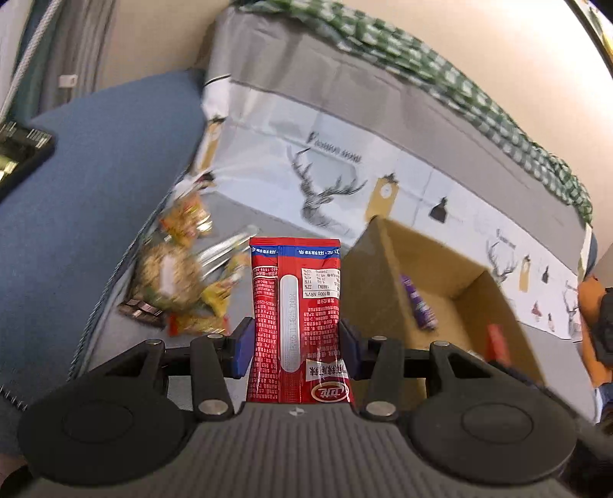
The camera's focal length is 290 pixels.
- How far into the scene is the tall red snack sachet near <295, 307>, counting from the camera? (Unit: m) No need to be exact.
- Around 0.14 metres
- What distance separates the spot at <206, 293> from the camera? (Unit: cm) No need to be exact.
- Around 31 centimetres
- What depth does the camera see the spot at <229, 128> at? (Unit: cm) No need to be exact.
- Around 56 centimetres
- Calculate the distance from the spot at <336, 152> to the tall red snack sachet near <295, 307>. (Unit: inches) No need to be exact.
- Around 21 inches
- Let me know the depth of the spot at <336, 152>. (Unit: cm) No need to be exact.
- Around 61 centimetres
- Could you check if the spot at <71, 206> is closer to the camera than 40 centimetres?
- Yes
